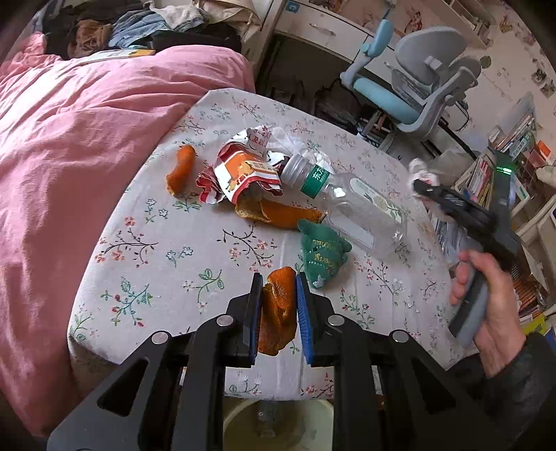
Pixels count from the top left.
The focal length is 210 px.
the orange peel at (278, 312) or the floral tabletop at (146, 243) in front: orange peel
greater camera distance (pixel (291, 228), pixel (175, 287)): pixel (291, 228)
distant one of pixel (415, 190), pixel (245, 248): pixel (415, 190)
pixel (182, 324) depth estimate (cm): 13.2
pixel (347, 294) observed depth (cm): 20.1
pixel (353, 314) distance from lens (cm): 18.9
